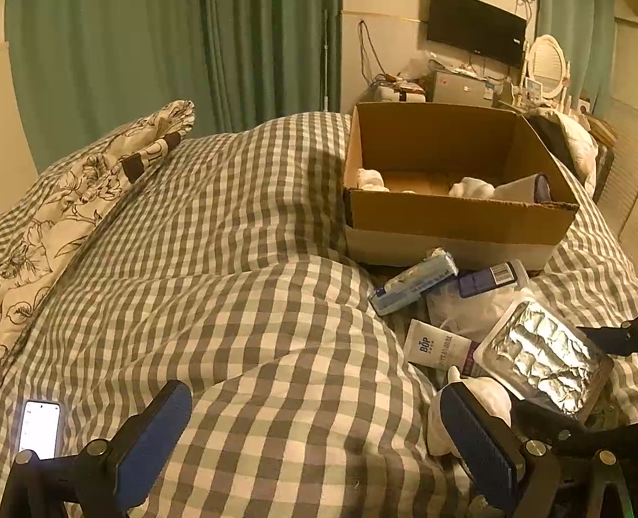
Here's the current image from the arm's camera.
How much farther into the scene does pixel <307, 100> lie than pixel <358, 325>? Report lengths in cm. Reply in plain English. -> The depth of pixel <307, 100> exceeds that of pixel <358, 325> by 180.2 centimeters.
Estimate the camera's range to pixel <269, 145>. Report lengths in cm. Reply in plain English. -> The image puts pixel <269, 145> at a depth of 38.6 centimeters.
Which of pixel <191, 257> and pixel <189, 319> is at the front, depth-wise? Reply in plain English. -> Pixel <191, 257> and pixel <189, 319> differ in depth, and the closer of them is pixel <189, 319>.
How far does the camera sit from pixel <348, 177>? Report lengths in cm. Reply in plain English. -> Pixel <348, 177> sits 25.6 centimeters from the camera.
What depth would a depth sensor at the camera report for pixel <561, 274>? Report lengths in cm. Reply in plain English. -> The depth at pixel <561, 274> is 23.8 centimeters.
